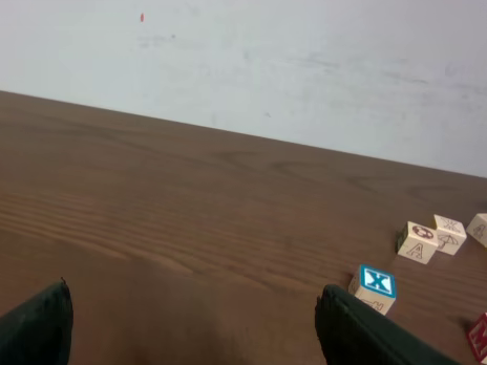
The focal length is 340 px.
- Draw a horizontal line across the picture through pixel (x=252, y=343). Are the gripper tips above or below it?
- The gripper tips appear above pixel (x=252, y=343) in the picture.
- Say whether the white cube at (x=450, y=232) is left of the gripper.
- No.
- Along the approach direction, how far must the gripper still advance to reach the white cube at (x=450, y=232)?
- I'd say 0.243 m.
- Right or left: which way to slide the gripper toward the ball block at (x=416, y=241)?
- Should be right.
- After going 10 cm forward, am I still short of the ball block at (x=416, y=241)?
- Yes.
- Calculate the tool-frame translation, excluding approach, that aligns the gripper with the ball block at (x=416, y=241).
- You'd move 0.237 m to the right and 0.146 m down.
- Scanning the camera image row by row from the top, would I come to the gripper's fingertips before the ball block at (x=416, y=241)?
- No.
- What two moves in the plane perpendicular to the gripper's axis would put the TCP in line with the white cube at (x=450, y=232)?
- The sideways and vertical offset from the gripper's axis to the white cube at (x=450, y=232) is 0.285 m to the right and 0.145 m down.
